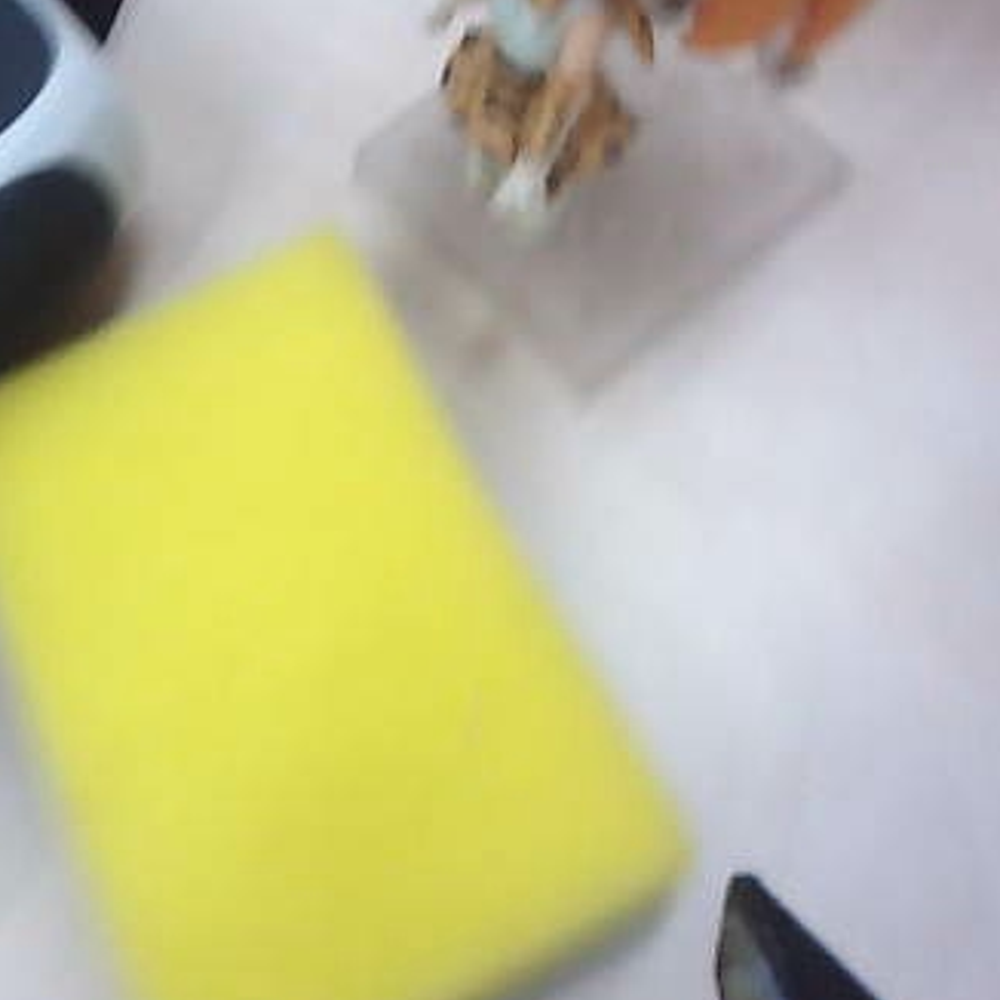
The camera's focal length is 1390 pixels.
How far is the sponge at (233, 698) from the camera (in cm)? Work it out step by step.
Actual size ~ 6.6 cm
Edges: (57, 787), (515, 558)
Size in the image = sqrt((515 - 57)**2 + (787 - 558)**2) = 512 px
Distance = focal length * actual size / size in the image = 1390 * 6.6 / 512 = 17.9 cm
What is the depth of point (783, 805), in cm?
19.8
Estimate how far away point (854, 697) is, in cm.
20.4
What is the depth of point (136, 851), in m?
0.174
